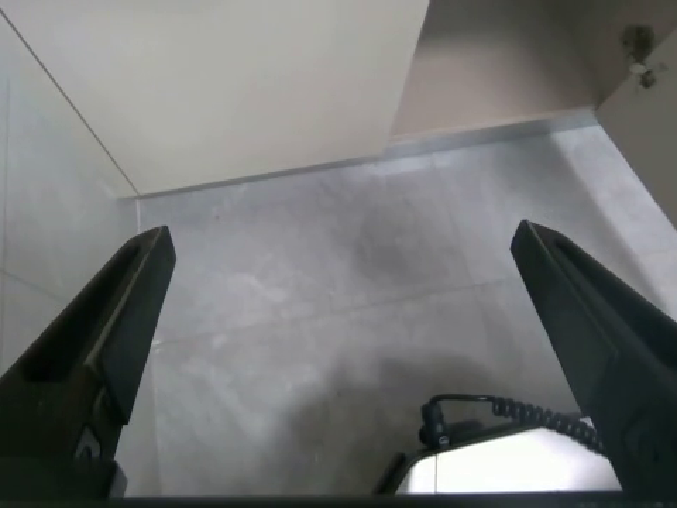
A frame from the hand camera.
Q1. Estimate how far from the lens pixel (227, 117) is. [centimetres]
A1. 57.5 cm

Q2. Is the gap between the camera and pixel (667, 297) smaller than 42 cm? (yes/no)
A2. no

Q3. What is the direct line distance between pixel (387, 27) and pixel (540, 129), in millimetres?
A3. 475 mm

